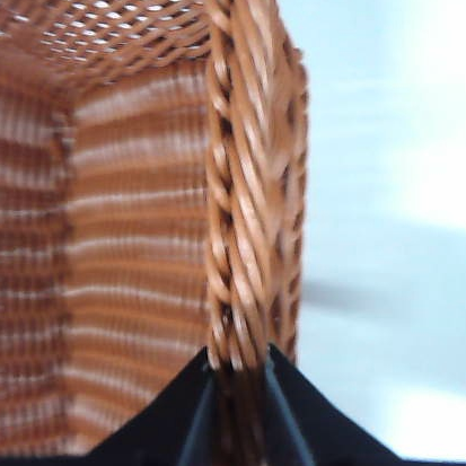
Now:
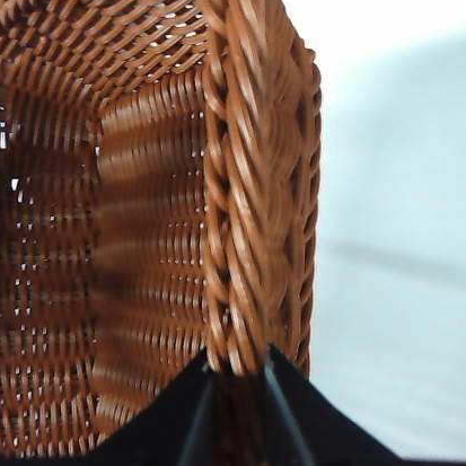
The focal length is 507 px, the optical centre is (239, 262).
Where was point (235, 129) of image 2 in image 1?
moved
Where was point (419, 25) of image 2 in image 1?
out of view
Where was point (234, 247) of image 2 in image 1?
moved
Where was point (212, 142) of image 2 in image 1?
moved
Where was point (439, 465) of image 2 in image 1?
on the gripper
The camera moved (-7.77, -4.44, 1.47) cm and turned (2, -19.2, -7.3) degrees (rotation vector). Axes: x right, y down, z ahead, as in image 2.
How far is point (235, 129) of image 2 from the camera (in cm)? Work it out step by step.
Match in image 1: it moved, so can't triangulate
Depth by eye ≈ 11.2 cm
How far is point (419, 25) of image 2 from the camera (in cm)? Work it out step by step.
Match in image 1: out of view, so can't triangulate
Depth by eye ≈ 34.5 cm
